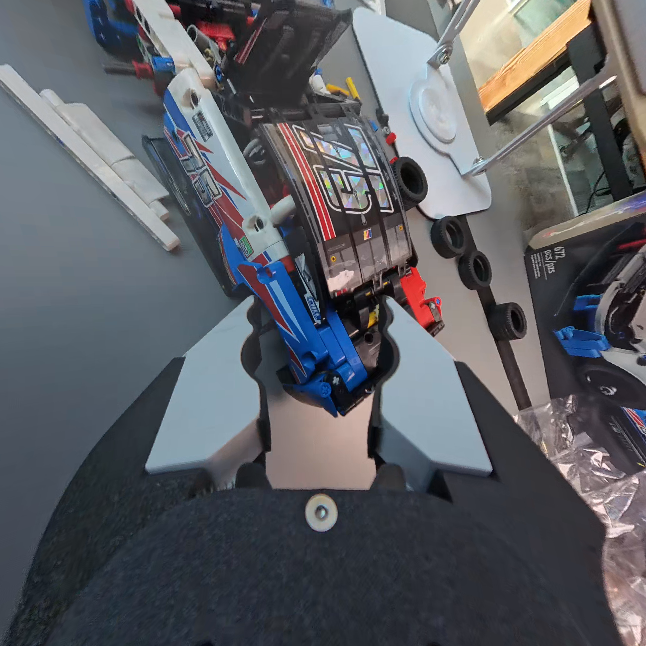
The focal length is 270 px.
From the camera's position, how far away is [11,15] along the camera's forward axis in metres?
0.13

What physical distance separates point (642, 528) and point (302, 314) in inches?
13.80

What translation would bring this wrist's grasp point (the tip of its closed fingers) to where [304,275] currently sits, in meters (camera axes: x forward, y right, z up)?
(-0.030, -0.008, 0.007)

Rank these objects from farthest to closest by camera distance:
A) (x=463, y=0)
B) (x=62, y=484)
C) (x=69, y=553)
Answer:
(x=463, y=0) → (x=62, y=484) → (x=69, y=553)

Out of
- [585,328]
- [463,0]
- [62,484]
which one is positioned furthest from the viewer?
[585,328]

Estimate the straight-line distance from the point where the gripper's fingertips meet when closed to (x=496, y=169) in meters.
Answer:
0.40

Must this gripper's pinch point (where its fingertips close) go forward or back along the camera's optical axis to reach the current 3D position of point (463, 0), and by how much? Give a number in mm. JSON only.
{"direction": "forward", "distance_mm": 111}

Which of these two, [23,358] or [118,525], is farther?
[23,358]

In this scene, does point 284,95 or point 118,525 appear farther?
point 284,95

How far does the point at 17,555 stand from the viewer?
0.11 m

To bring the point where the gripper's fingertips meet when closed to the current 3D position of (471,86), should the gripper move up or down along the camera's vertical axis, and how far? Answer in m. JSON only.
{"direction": "up", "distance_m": 0.322}

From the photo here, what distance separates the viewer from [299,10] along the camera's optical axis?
109mm

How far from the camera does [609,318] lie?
31.1 centimetres

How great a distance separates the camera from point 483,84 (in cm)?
195.5

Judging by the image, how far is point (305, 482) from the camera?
17.2 centimetres

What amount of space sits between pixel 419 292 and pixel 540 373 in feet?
1.00

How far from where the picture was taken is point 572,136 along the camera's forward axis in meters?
3.03

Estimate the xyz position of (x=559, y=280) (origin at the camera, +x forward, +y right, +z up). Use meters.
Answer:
(0.352, 0.308, 0.055)

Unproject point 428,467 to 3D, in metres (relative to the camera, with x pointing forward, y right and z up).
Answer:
(0.063, 0.024, -0.033)

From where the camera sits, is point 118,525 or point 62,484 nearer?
point 118,525

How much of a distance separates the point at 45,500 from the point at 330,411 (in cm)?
12.6

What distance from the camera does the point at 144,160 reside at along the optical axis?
0.15 metres

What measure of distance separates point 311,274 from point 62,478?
0.14m

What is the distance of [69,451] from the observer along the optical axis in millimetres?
119

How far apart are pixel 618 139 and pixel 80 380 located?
70.34 inches

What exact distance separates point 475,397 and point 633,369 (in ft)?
1.20

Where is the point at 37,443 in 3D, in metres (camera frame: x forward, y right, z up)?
(0.115, -0.121, -0.051)
